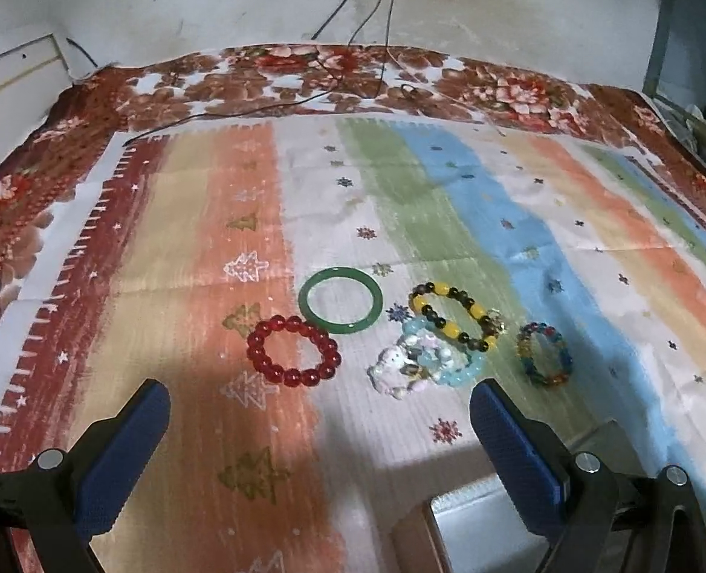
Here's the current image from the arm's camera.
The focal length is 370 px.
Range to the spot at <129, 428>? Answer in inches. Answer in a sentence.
The depth is 3.0 in.

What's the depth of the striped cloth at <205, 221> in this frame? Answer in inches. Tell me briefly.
Approximately 15.6 in.

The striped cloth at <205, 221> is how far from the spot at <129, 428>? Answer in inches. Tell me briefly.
~14.1 in

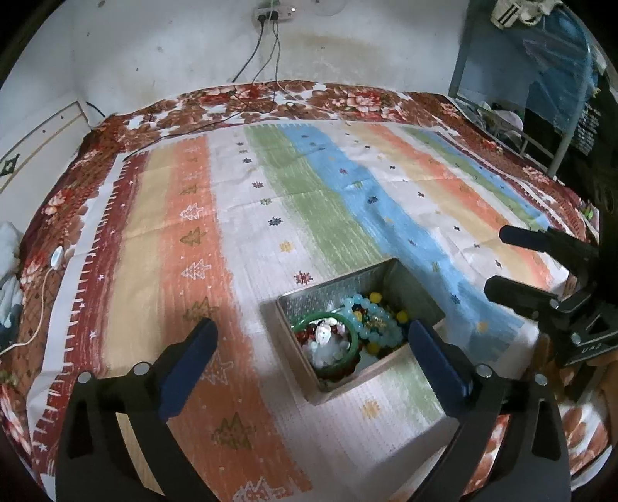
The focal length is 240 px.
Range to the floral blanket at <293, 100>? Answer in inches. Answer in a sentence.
The depth is 33.5 in.

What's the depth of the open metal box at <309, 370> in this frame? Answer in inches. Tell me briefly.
Approximately 6.3 in.

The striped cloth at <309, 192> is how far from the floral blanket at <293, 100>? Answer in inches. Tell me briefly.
~26.9 in

